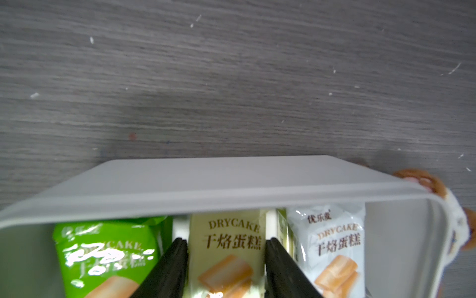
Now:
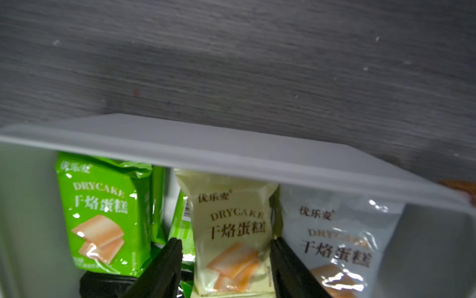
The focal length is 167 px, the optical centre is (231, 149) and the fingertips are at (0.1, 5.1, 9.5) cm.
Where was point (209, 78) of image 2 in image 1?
[206, 114]
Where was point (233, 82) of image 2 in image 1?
[228, 116]
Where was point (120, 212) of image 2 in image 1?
[137, 266]
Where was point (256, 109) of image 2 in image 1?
[251, 136]
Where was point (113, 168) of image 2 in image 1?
[127, 221]
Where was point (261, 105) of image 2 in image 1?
[255, 132]
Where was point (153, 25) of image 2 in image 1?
[147, 71]
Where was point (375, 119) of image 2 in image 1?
[343, 131]
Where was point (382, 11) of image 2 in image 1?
[335, 52]
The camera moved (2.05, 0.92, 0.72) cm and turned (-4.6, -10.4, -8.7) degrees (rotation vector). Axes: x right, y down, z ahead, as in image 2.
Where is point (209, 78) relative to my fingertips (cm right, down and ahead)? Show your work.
Same point in image 1: (206, 114)
Lens distortion: small
With the camera's turn undone = (206, 114) rotated by (4.6, 10.4, 8.7) degrees = (243, 99)
Shift in x = 243 - 209 = 34 px
Pixels from centre = 243 - 231 = 12 px
Depth = (focal length · move right - pixels from centre · move ahead) / shift = (167 · 2.05 - 12 · 0.72) / 34 = (342.35 - 8.64) / 34 = 333.71 / 34 = 9.8 cm
Right of the camera ≈ -1.3 cm
Down from the camera ≈ -3.9 cm
From the fingertips = (right, down, depth) - fingertips = (-1.3, -3.9, 9.8) - (0.1, 5.1, 9.5) = (-1.4, -9.0, 0.3) cm
If I closed now, would that point be between the fingertips? no
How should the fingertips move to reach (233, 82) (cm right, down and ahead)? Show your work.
Same point in image 1: (228, 116)
Lens distortion: small
With the camera's turn undone = (228, 116) rotated by (4.6, 10.4, 8.7) degrees = (265, 103)
Shift in x = 265 - 233 = 32 px
Pixels from centre = 265 - 231 = 34 px
Depth = (focal length · move right - pixels from centre · move ahead) / shift = (167 · 2.05 - 34 · 0.72) / 32 = (342.35 - 24.48) / 32 = 317.87 / 32 = 9.9 cm
Right of the camera ≈ 0.1 cm
Down from the camera ≈ -3.7 cm
From the fingertips = (right, down, depth) - fingertips = (0.1, -3.7, 9.9) - (0.1, 5.1, 9.5) = (0.0, -8.8, 0.4) cm
If I closed now, would that point be between the fingertips? no
